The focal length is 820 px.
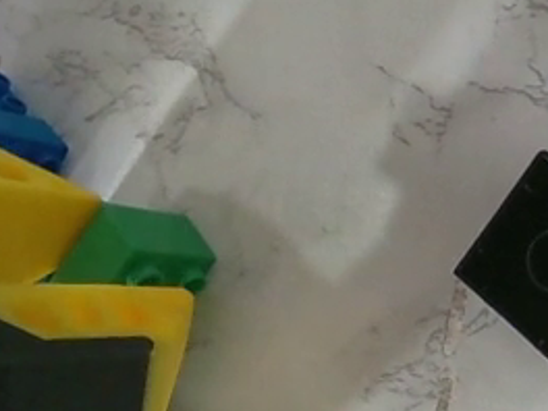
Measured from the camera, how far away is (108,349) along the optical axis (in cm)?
16.8

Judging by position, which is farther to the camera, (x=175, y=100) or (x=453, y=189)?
(x=175, y=100)

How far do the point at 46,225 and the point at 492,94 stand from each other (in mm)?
124

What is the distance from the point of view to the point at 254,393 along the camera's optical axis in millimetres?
227

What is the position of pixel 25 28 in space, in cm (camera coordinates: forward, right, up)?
(32.3, -9.3, 6.7)

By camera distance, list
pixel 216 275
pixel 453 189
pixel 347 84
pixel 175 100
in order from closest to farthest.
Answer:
1. pixel 453 189
2. pixel 347 84
3. pixel 216 275
4. pixel 175 100

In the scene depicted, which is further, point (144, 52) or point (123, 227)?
point (144, 52)

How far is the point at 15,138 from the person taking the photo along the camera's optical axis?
0.280 meters

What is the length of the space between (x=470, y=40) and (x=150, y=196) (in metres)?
0.116

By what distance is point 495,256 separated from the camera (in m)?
0.159

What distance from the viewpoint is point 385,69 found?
21.1 centimetres

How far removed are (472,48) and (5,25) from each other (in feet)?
0.677

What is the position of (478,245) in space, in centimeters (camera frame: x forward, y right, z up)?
(16.2, 4.1, -0.8)

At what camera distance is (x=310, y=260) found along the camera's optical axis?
0.721 feet

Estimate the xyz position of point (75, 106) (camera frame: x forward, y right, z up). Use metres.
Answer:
(0.296, -0.068, 0.034)

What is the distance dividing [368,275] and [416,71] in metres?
0.053

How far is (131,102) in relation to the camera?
276 millimetres

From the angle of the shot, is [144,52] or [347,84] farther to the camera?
[144,52]

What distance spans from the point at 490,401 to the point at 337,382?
4.3 centimetres

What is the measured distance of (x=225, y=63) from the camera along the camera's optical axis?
25.1 cm

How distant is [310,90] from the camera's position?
22.7cm

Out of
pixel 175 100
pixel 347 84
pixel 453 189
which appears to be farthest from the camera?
pixel 175 100

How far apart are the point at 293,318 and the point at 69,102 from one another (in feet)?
0.419
